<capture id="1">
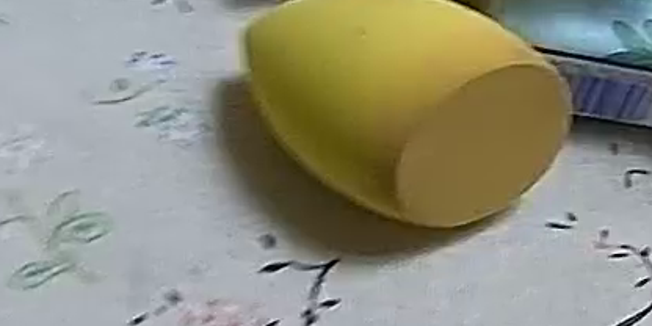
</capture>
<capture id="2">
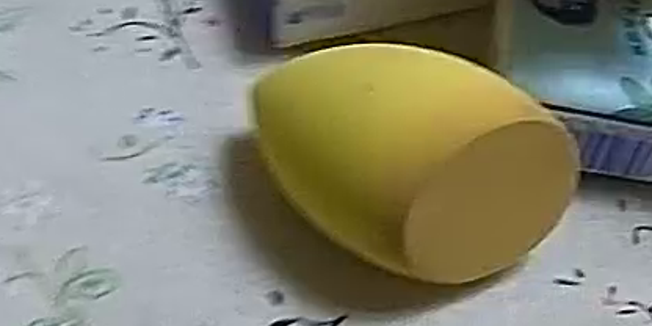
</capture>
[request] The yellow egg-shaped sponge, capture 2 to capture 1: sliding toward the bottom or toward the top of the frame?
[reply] toward the top
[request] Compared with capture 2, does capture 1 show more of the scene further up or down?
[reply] down
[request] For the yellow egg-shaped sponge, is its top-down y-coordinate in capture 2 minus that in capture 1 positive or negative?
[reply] positive
